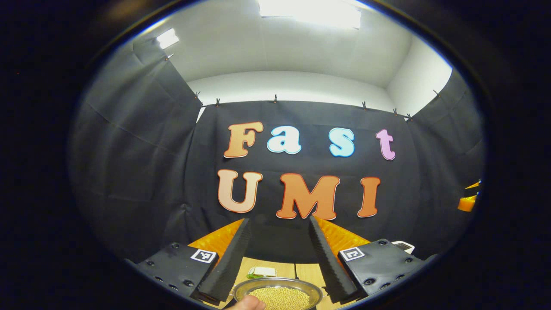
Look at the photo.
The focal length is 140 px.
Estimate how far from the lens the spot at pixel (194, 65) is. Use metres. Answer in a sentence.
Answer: In this image, the depth of the spot at pixel (194, 65) is roughly 1.38 m.
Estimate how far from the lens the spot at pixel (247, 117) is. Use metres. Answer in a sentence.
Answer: In this image, the depth of the spot at pixel (247, 117) is roughly 0.95 m.
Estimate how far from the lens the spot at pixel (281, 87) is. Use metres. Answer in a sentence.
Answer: In this image, the depth of the spot at pixel (281, 87) is roughly 1.57 m.
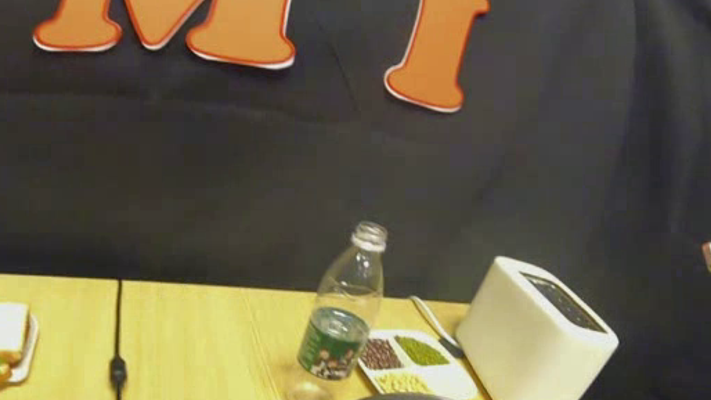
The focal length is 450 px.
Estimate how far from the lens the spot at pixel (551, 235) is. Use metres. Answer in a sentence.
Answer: In this image, the depth of the spot at pixel (551, 235) is roughly 0.90 m.
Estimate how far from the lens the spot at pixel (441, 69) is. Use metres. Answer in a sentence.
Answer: In this image, the depth of the spot at pixel (441, 69) is roughly 0.69 m.
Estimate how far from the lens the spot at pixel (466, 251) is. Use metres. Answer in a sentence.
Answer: In this image, the depth of the spot at pixel (466, 251) is roughly 0.84 m.
